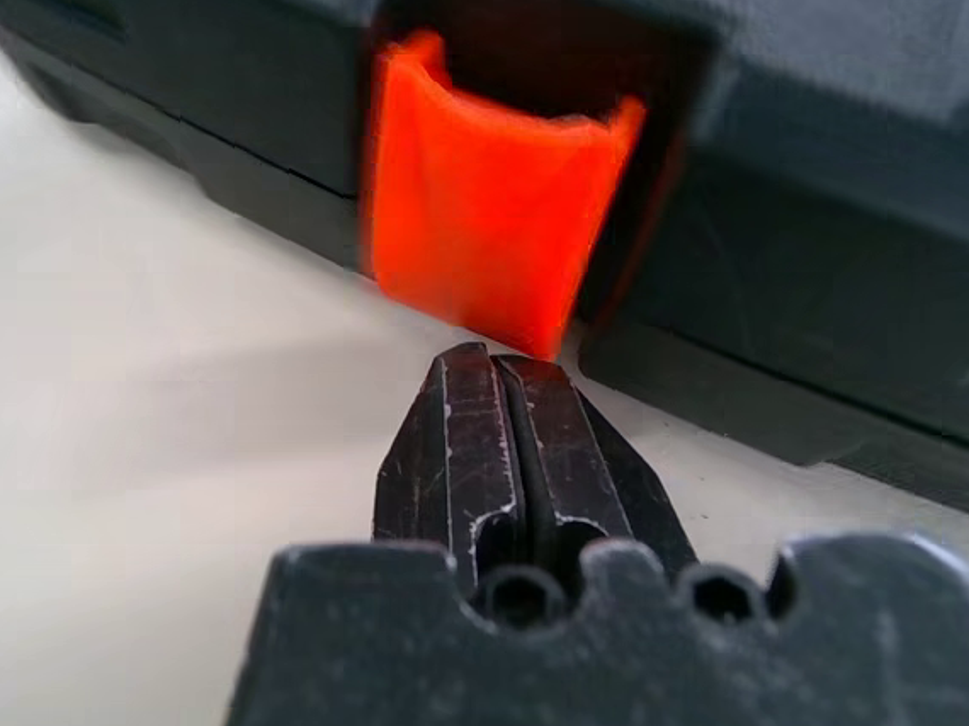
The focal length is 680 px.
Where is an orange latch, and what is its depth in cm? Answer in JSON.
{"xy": [490, 201], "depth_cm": 7.4}
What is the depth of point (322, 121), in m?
0.081
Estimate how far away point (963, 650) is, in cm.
4.5
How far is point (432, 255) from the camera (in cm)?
8.7
